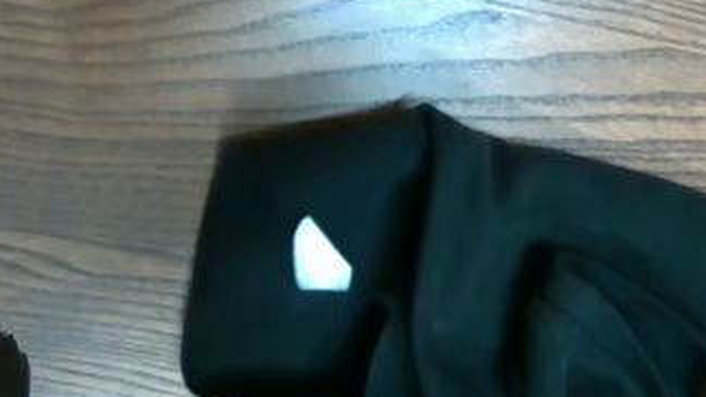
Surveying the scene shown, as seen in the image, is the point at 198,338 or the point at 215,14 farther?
the point at 198,338

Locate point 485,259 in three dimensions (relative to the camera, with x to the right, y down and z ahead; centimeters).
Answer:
(5.8, 2.6, 31.1)

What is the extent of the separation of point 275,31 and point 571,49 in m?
0.124

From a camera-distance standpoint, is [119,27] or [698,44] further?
[698,44]

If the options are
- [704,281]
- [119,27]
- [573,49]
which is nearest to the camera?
[119,27]

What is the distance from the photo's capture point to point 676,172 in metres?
0.314

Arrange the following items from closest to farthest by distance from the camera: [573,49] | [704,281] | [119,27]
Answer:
[119,27] < [573,49] < [704,281]

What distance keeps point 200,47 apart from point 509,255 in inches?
6.15

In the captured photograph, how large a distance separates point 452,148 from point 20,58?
0.172 metres

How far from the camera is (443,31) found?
0.935 ft

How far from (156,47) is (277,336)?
0.426 feet

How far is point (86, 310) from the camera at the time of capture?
11.79 inches

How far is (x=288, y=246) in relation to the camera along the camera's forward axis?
0.986 feet

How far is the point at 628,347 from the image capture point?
32.0 cm

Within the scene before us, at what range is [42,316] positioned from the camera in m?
0.298

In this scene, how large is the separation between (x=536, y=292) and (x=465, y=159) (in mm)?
70

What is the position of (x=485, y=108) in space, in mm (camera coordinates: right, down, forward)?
(56, -38, 296)

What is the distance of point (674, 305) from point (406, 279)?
125 mm

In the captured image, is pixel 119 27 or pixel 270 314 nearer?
pixel 119 27

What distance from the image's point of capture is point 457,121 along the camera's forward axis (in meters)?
0.293

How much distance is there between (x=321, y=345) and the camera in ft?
1.029

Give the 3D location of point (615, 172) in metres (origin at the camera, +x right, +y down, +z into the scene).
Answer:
(0.115, -0.012, 0.308)

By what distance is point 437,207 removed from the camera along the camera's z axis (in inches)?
11.68
